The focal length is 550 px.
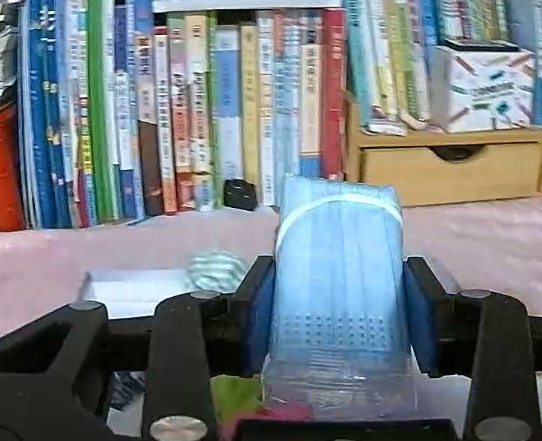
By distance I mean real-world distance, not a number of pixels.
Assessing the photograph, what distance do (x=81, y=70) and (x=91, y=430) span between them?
52.3 cm

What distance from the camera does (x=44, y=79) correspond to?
515mm

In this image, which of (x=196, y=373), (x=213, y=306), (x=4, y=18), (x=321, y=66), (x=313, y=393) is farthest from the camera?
(x=321, y=66)

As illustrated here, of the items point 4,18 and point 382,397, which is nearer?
point 382,397

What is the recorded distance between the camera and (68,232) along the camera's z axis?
1.833 feet

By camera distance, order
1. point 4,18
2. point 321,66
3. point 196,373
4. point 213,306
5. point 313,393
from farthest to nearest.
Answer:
point 321,66, point 4,18, point 313,393, point 213,306, point 196,373

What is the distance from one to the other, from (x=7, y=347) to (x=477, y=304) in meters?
0.085

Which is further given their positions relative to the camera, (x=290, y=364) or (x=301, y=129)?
(x=301, y=129)

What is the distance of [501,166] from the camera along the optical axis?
24.32 inches

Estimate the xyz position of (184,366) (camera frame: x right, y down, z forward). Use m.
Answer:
(-0.013, 0.022, 0.081)

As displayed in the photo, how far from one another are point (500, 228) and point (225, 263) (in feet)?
1.085

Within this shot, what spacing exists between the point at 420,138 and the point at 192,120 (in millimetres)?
253

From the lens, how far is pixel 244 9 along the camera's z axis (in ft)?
1.827

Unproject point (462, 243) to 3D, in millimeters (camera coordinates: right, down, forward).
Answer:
(195, 26, 547)

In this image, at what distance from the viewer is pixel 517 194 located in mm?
636

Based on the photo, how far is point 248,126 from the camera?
0.616m

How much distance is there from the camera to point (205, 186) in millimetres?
628

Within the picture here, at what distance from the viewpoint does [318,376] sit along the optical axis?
129 millimetres

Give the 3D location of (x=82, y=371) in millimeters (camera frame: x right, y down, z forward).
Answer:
(-30, 24, 81)

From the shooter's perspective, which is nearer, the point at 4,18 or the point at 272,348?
the point at 272,348

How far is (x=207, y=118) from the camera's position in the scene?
0.596m

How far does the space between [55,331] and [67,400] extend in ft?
0.083

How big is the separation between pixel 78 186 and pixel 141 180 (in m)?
0.072
